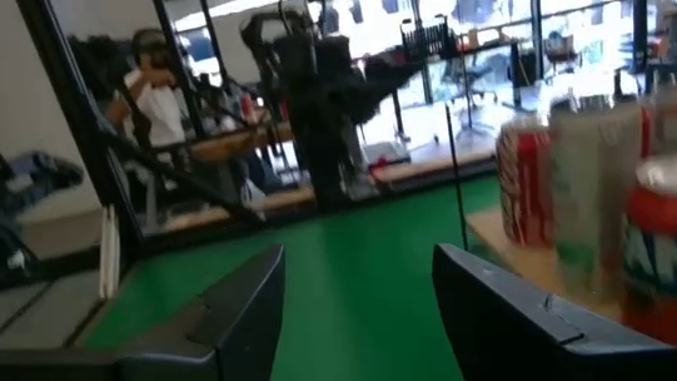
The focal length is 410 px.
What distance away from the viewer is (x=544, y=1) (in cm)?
335.6

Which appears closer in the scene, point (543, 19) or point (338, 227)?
point (338, 227)

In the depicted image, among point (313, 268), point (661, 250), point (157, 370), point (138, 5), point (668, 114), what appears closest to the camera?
point (157, 370)

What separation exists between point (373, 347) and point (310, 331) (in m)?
0.076

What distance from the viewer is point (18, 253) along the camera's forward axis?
707 mm

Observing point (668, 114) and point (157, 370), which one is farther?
point (668, 114)

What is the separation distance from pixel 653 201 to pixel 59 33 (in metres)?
0.747

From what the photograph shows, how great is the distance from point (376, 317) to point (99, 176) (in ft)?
1.569

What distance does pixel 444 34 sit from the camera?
3.403 m

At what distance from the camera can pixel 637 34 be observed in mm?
3159

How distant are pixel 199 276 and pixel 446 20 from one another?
3.348m

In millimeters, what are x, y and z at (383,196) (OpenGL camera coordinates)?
(79, -10, -716)

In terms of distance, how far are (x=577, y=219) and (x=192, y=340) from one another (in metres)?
0.315

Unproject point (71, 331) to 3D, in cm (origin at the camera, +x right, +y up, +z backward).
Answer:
(-35.8, -18.9, -52.9)

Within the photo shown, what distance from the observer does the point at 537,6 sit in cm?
337.0

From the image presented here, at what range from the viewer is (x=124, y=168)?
63.9cm

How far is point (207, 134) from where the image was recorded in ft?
5.629

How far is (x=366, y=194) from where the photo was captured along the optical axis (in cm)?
71.6

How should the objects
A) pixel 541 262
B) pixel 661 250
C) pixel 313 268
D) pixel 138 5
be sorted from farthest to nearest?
pixel 138 5
pixel 313 268
pixel 541 262
pixel 661 250

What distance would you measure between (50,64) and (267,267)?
2.271 ft

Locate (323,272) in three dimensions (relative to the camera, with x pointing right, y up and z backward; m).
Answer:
(-0.020, -0.108, -0.535)

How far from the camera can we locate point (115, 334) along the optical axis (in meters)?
0.502

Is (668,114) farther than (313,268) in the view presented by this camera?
No
